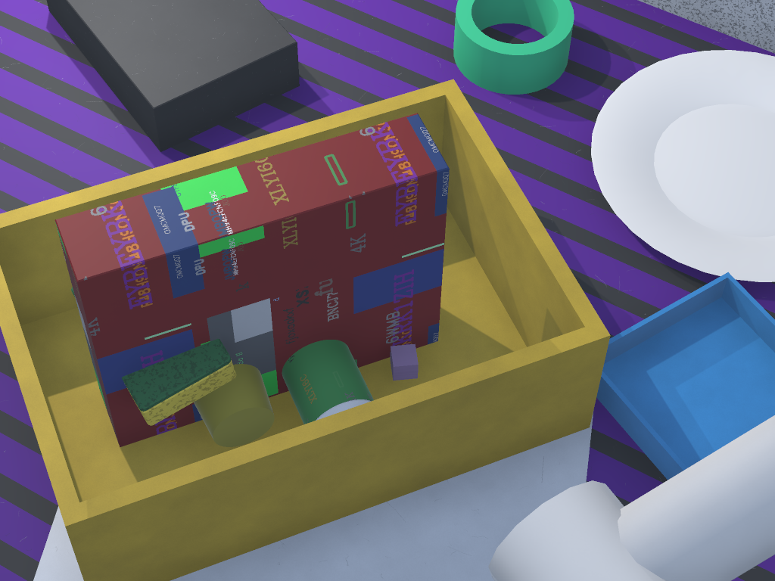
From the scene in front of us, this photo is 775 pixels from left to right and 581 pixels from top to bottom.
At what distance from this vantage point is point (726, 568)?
0.702 meters

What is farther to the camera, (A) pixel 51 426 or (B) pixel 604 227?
(B) pixel 604 227

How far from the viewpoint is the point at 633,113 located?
1298 millimetres

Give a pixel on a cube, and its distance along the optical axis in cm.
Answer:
(404, 361), 113.0 cm

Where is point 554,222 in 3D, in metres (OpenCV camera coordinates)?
(0.137, -0.056, 1.240)

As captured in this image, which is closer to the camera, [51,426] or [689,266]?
[51,426]

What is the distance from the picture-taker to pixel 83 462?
1.098 m

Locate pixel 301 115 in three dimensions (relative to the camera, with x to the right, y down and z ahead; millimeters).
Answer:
(-74, -151, 1309)

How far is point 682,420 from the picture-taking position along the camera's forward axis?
1126 millimetres

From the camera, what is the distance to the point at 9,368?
115.1 cm

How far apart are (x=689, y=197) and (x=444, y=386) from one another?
0.358 metres

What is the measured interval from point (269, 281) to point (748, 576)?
39.1 centimetres

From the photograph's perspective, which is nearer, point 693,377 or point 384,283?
point 384,283

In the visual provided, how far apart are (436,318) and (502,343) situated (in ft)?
0.199

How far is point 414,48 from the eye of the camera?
1358 mm

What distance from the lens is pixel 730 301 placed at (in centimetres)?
118.4

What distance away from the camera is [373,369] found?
3.767 ft

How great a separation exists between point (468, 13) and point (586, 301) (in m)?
0.376
